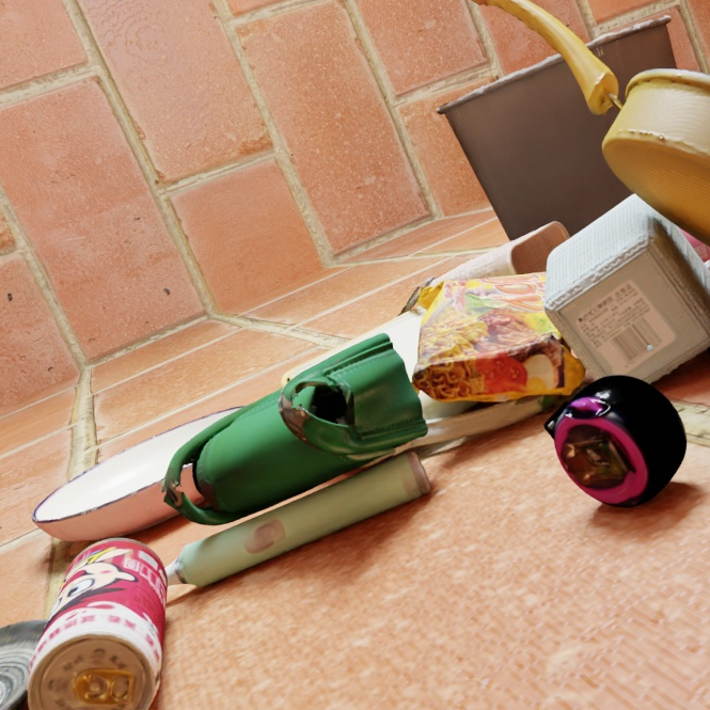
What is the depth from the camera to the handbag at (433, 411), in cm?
68.2
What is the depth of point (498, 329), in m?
0.627
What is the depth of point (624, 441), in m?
0.419
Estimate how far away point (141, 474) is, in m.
0.760
